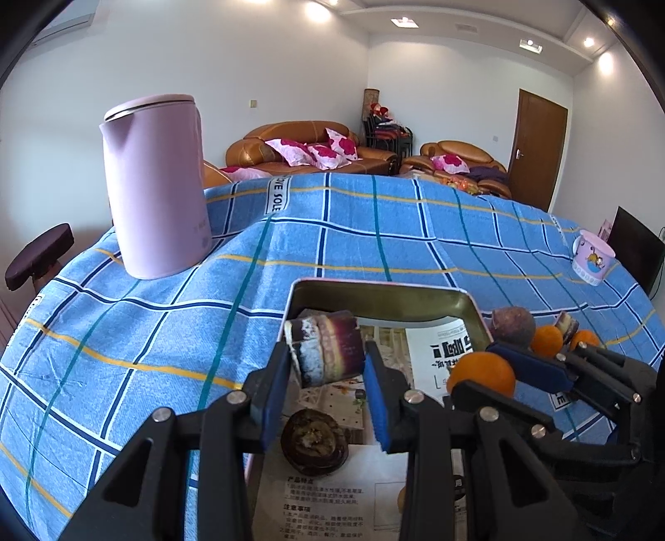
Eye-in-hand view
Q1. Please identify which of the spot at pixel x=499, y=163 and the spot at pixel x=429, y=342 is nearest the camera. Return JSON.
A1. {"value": "spot at pixel x=429, y=342"}

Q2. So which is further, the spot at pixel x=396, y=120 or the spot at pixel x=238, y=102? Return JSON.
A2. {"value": "spot at pixel x=396, y=120"}

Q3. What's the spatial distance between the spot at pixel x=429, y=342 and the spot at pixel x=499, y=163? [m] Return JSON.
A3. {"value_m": 4.05}

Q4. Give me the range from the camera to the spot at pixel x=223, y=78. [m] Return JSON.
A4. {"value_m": 1.66}

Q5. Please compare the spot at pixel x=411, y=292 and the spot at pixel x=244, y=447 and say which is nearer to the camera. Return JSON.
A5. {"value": "spot at pixel x=244, y=447"}

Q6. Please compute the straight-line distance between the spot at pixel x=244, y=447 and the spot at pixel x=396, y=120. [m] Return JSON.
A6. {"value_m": 4.63}

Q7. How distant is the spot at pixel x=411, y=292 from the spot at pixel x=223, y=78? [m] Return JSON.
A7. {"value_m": 2.63}

